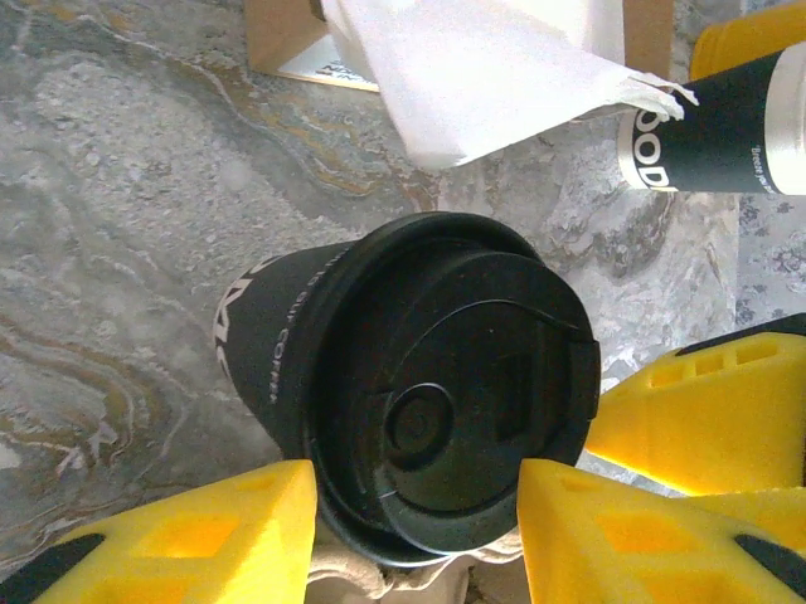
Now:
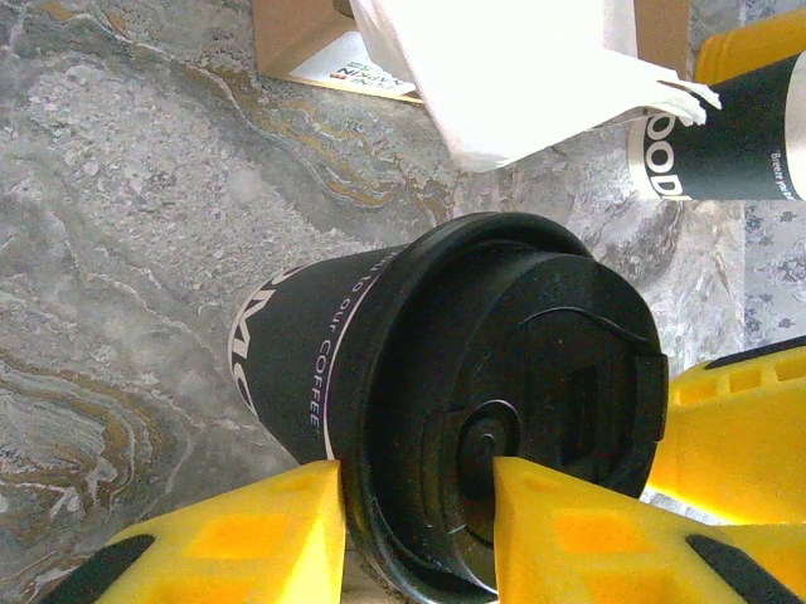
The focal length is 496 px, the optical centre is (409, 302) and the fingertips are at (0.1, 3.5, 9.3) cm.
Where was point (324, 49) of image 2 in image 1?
[308, 49]
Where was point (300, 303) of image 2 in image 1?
[269, 293]
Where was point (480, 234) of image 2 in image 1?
[422, 233]
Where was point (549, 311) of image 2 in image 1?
[480, 303]
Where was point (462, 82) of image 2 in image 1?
[426, 85]
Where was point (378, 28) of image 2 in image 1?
[346, 35]
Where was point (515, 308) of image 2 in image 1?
[444, 302]
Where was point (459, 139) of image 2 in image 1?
[415, 140]
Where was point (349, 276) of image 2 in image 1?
[310, 269]
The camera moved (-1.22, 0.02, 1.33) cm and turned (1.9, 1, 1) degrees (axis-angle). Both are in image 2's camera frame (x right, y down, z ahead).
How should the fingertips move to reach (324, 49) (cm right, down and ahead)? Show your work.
Match in image 1: (308, 49)
Lens distortion: small
With the camera's turn undone = (308, 49) rotated by (-1.9, -1, -1) degrees = (296, 70)
Parallax in x = 296 − 324 = -28 px
Pixels from centre = 296 − 409 = -113 px
Depth = (focal length × move right − pixels from centre × move ahead) ÷ parallax = (496 × (-1.22) − (-113) × 1.33) ÷ (-28) = (-605.12 − (-150.29)) ÷ (-28) = -454.83 ÷ (-28) = 16.2 cm
Right of the camera = (x − centre x) × depth ÷ focal length = (324 − 409) × 16.2 ÷ 496 = -2.8 cm
Down from the camera = (y − centre y) × depth ÷ focal length = (49 − 302) × 16.2 ÷ 496 = -8.3 cm
Offset = (right, down, depth) − fingertips = (-2.8, -8.3, 16.2) − (0.1, 3.5, 9.3) = (-2.9, -11.8, 6.9) cm
If I closed now, would that point be between the fingertips? no
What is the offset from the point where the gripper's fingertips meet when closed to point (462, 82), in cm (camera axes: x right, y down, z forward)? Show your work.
Match in image 1: (426, 85)
Lens distortion: small
With the camera's turn undone = (426, 85) rotated by (-1.9, -1, -1) degrees = (414, 104)
Parallax in x = 414 − 462 = -48 px
Pixels from centre = 414 − 409 = 5 px
Depth = (focal length × move right − pixels from centre × move ahead) ÷ parallax = (496 × (-1.22) − 5 × 1.33) ÷ (-48) = (-605.12 − 6.65) ÷ (-48) = -611.77 ÷ (-48) = 12.7 cm
Right of the camera = (x − centre x) × depth ÷ focal length = (462 − 409) × 12.7 ÷ 496 = 1.4 cm
Down from the camera = (y − centre y) × depth ÷ focal length = (82 − 302) × 12.7 ÷ 496 = -5.6 cm
Offset = (right, down, depth) − fingertips = (1.4, -5.6, 12.7) − (0.1, 3.5, 9.3) = (1.3, -9.1, 3.4) cm
If I closed now, would that point be between the fingertips? no
